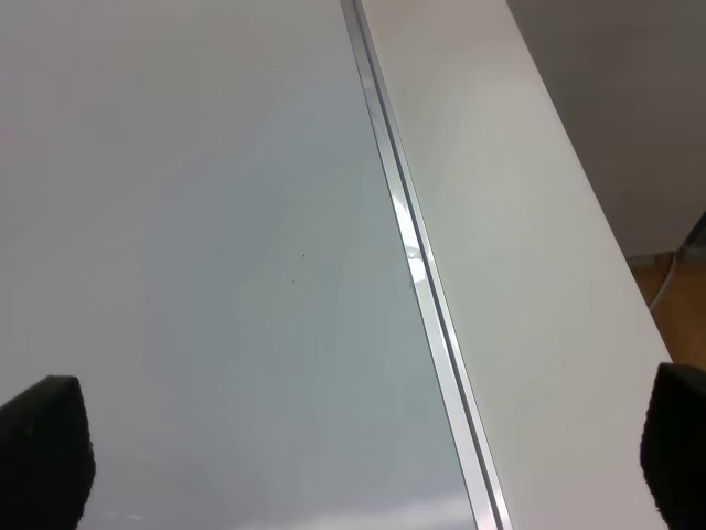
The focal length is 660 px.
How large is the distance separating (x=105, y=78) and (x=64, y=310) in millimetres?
211

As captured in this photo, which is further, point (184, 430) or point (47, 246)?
point (47, 246)

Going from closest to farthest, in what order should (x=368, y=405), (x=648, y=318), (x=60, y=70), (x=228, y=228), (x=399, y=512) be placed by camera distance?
1. (x=399, y=512)
2. (x=368, y=405)
3. (x=648, y=318)
4. (x=228, y=228)
5. (x=60, y=70)

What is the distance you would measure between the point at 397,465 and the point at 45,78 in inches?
15.51

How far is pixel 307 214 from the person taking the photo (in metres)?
0.43

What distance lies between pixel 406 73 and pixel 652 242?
766mm

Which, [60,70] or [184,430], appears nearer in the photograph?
[184,430]

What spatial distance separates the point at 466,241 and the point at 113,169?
0.793ft

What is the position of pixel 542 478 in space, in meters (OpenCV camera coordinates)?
(0.094, 0.103, 0.330)

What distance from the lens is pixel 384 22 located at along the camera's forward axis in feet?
1.83

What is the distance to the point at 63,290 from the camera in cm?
39.5

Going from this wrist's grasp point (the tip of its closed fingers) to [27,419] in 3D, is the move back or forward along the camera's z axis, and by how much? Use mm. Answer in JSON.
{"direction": "back", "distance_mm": 22}

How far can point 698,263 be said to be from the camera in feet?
3.85

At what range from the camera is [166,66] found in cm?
52.0

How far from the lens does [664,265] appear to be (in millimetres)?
1189

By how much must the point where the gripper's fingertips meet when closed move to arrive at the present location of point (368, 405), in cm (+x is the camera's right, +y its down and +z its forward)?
(0.5, 4.2, 23.3)

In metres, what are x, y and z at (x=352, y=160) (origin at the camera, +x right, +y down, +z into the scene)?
(0.001, -0.075, 0.461)

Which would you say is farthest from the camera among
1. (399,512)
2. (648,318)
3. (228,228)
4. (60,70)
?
(60,70)

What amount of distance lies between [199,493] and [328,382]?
85 mm

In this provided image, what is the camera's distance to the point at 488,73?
51.7 cm

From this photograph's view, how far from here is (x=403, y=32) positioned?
1.799 ft

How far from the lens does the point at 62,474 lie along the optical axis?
0.11m

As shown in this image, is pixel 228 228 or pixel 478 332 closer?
pixel 478 332

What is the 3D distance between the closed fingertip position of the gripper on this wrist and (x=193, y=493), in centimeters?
23.4

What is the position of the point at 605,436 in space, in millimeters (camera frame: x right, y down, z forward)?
(130, 86, 343)

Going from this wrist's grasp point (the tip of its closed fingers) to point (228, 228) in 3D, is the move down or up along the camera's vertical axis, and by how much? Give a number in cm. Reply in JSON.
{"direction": "up", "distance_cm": 5.7}

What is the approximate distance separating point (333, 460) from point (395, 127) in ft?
0.82
